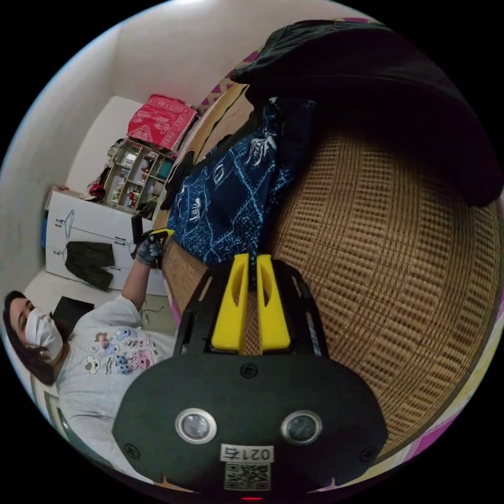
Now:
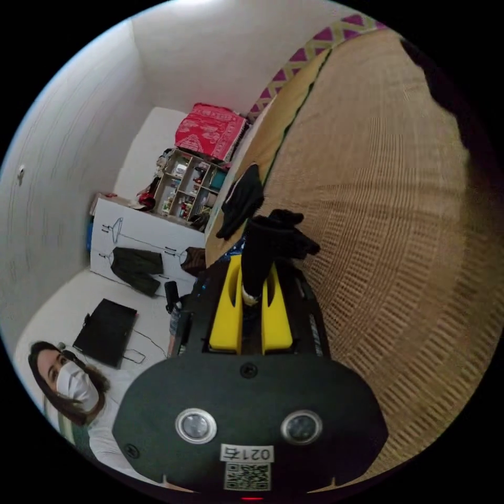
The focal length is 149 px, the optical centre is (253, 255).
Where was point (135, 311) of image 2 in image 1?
[92, 305]
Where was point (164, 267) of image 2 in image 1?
[115, 258]
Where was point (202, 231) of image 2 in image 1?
[150, 218]
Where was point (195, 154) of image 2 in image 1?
[145, 144]
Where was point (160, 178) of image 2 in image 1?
[111, 168]
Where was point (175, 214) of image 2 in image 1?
[123, 204]
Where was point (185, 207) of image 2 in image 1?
[133, 197]
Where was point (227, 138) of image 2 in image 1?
[176, 129]
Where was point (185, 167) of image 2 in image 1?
[134, 156]
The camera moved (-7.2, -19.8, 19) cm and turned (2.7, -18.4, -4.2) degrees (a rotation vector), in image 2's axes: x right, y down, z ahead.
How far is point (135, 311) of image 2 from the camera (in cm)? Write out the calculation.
In image 1: (92, 305)
Lens distortion: too large to triangulate
Depth by eye ≈ 172.6 cm
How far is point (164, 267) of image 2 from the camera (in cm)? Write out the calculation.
In image 1: (115, 258)
Lens distortion: too large to triangulate
Depth by eye ≈ 235.4 cm
